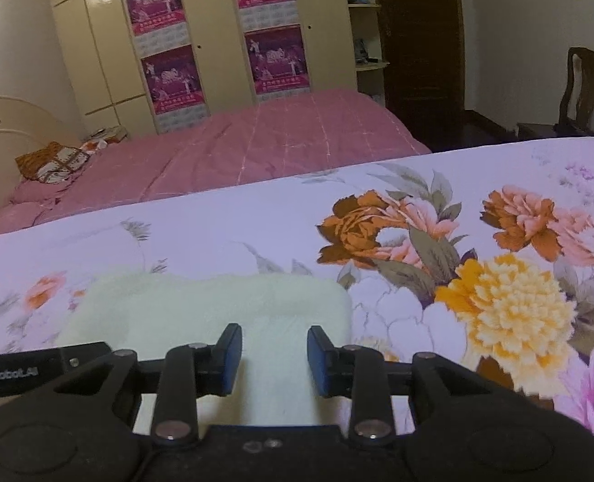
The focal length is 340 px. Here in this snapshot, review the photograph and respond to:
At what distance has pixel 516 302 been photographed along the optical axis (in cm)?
21.1

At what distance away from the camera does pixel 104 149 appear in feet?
6.20

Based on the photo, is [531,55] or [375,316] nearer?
[375,316]

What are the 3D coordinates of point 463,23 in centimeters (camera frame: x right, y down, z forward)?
(154.5, -198.7, 235.0)

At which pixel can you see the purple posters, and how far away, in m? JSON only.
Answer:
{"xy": [174, 80], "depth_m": 2.082}

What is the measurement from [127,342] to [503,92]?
3.15 m

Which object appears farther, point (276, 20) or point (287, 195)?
point (276, 20)

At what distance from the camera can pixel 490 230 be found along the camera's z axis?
0.28 m

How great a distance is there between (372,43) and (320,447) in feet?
9.86

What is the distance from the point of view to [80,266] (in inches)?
12.70

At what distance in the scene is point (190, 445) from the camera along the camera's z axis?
0.05m

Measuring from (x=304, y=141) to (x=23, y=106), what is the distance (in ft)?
5.59

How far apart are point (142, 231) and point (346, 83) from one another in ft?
7.40

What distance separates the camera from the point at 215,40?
1.96 meters

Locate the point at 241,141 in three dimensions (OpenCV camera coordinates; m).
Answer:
(-0.217, -0.394, 1.288)

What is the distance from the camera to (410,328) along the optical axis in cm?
21.5

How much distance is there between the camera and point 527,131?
1.59 m

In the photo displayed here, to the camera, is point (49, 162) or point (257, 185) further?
point (49, 162)
